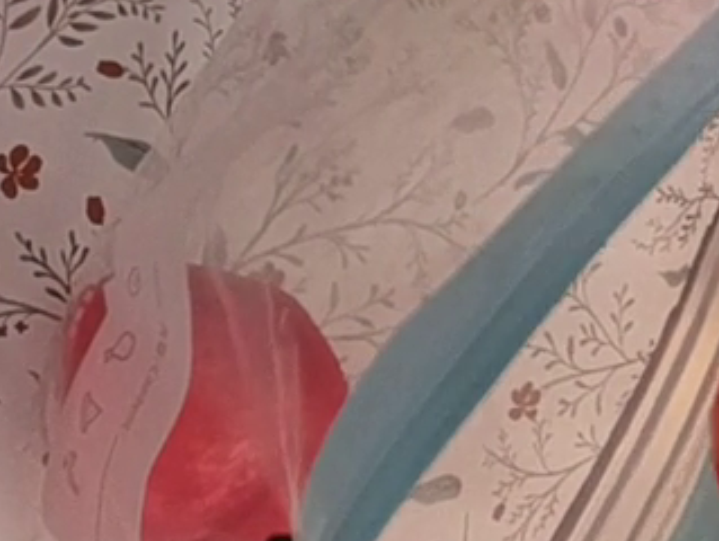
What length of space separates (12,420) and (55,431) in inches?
0.58

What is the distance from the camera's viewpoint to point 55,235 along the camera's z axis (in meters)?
0.239

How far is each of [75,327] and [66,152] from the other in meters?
0.059

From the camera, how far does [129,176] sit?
25.1cm

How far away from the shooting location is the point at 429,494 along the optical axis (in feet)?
1.009

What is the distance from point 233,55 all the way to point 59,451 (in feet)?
0.500

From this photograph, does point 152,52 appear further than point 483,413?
No

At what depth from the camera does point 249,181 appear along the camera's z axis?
0.870ft

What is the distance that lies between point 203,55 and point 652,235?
0.242 m

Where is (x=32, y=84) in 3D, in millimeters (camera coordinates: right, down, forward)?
(-109, -61, 235)

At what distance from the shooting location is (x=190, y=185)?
261mm

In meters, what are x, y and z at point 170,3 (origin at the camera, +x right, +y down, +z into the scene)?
(-0.068, -0.095, 0.259)

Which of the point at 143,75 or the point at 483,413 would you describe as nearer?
the point at 143,75

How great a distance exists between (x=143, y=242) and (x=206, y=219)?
2.3 centimetres

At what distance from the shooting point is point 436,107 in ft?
0.899

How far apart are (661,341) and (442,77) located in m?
0.194

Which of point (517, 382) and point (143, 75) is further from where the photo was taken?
point (517, 382)

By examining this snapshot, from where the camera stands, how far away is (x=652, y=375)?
37.4cm

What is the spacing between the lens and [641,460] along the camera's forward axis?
369mm

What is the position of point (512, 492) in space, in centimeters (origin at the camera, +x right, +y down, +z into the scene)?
(6.8, 9.9, 32.8)

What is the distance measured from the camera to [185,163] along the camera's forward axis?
26.1cm
